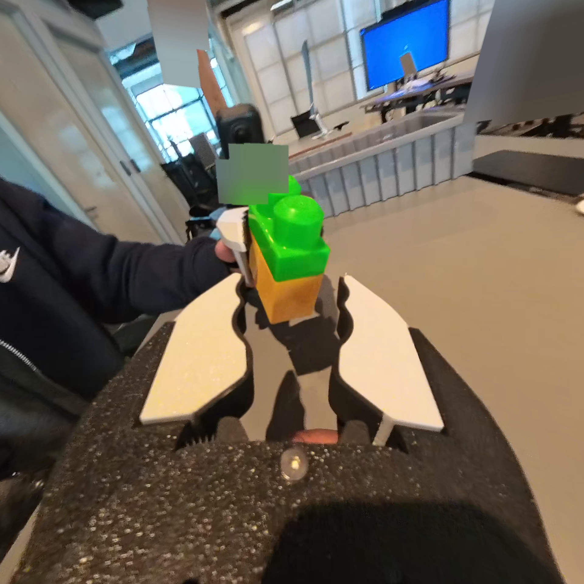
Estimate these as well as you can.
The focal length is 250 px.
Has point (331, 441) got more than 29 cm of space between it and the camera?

No

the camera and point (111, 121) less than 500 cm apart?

Yes

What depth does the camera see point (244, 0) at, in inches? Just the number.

179.9

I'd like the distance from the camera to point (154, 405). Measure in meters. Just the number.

0.064

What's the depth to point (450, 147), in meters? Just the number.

0.429

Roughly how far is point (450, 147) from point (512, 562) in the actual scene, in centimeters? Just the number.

54.7

